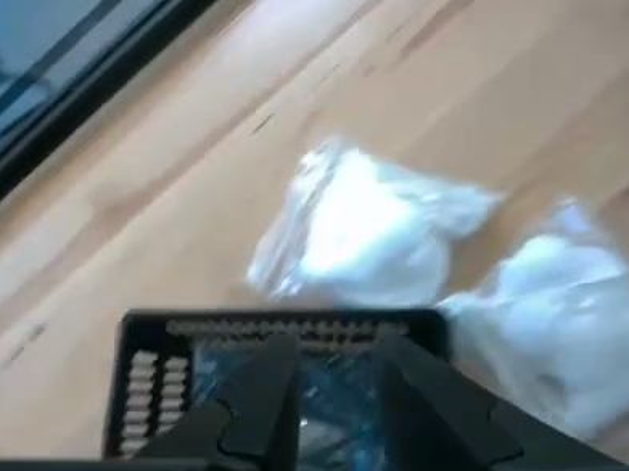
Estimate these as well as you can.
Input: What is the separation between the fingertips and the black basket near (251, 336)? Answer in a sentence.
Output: Distance from the claw tips to the black basket near (251, 336) is estimated at 14 cm.
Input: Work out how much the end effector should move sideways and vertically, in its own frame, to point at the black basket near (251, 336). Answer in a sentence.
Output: In the tool frame, pointing the fingers straight at the black basket near (251, 336) calls for a shift of 3 cm left and 6 cm down.
